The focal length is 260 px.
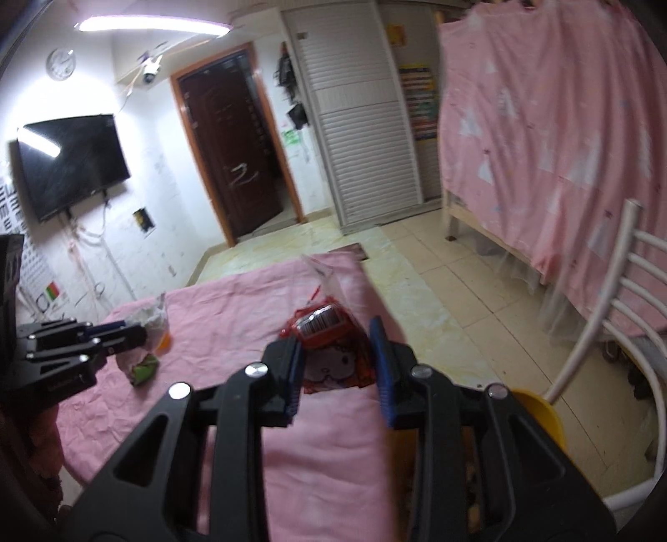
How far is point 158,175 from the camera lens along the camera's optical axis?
73.11 inches

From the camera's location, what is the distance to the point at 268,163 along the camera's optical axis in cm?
297.1

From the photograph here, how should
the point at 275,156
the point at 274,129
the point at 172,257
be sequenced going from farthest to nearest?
the point at 275,156
the point at 274,129
the point at 172,257

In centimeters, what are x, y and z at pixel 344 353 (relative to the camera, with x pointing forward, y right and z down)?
(10.6, 0.3, 3.9)

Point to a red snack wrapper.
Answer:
(329, 334)

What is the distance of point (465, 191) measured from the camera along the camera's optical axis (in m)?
1.34

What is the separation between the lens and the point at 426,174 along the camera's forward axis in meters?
2.08

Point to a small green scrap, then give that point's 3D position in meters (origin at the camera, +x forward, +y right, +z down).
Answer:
(145, 369), at (0.235, -0.243, 0.135)

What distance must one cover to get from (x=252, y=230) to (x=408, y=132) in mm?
1971

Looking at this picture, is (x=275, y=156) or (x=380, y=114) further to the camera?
(x=275, y=156)

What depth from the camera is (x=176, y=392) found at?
63 millimetres

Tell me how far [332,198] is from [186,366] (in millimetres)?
1888

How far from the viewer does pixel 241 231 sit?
272.5 centimetres

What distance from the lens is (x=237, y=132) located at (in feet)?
8.15

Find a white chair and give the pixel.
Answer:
[605, 304]

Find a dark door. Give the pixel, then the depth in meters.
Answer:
(242, 158), 2.596 meters

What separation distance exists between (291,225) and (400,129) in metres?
1.52

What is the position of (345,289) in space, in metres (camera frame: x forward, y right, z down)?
(0.309, 0.009, 0.031)

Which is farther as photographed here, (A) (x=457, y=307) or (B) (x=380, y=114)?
(B) (x=380, y=114)

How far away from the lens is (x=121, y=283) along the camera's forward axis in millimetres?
1164

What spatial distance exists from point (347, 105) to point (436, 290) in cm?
145.6
